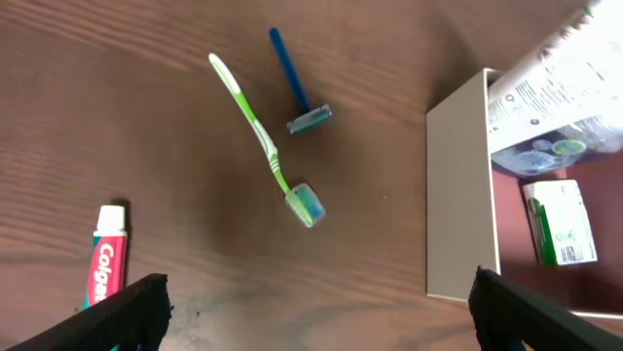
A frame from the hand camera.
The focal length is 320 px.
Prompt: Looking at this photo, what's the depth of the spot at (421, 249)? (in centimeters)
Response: 31.2 cm

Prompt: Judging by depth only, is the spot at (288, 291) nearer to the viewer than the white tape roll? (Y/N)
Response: Not visible

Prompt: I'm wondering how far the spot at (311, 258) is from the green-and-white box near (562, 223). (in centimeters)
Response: 26.2 cm

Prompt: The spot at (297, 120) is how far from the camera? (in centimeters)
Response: 30.4 cm

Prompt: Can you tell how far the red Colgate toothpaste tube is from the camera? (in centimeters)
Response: 23.2 cm

